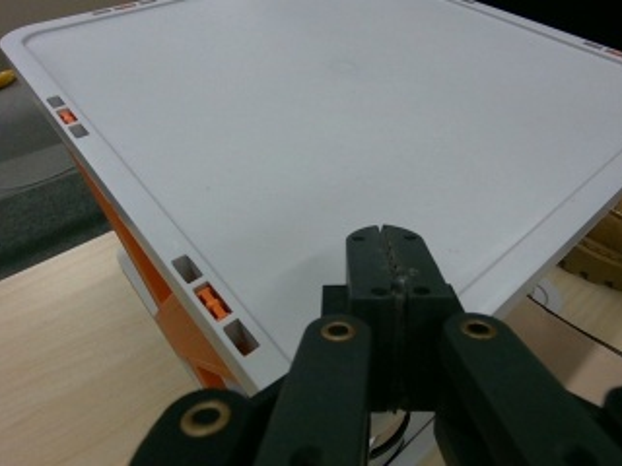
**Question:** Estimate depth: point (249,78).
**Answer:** I'd say 192 mm.

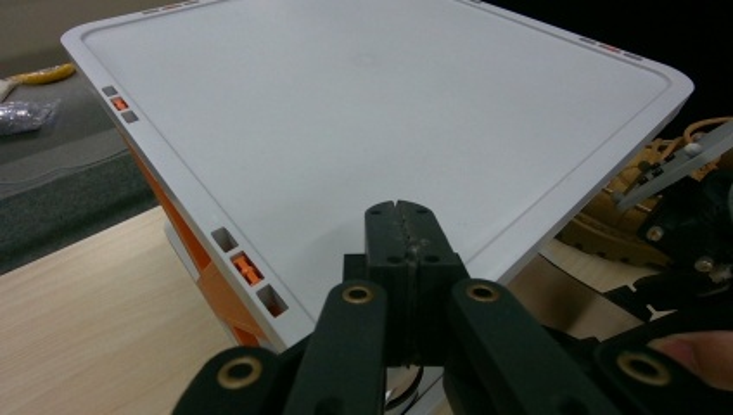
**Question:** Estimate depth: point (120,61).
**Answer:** I'd say 189 mm.

